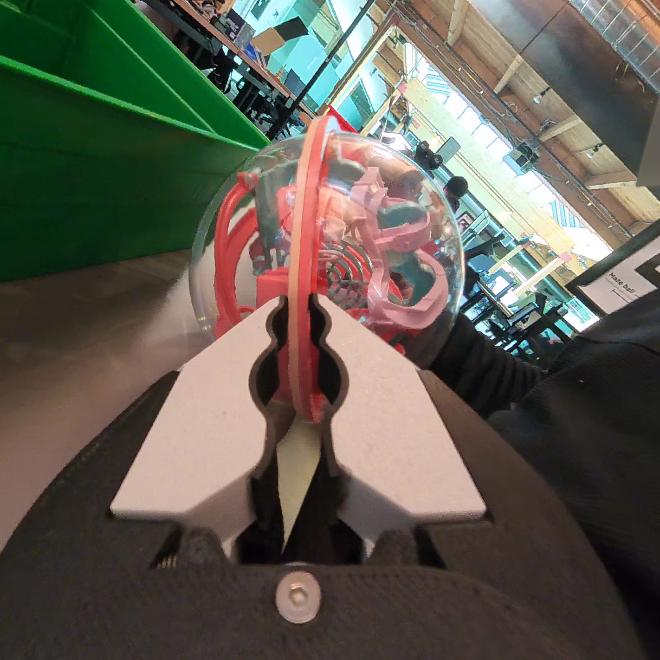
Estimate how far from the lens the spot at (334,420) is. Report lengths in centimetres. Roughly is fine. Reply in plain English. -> From the lens, the spot at (334,420) is about 8 cm away.
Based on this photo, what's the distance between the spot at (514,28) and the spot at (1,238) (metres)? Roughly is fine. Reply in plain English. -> Measured point to point, the spot at (514,28) and the spot at (1,238) are 4.80 m apart.
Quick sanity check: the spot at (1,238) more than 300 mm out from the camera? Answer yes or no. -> No
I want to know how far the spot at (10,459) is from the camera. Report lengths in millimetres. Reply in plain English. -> The camera sees the spot at (10,459) at a depth of 118 mm.
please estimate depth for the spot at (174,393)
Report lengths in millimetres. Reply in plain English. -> The range from the camera to the spot at (174,393) is 84 mm.
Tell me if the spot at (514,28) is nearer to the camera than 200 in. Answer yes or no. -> Yes
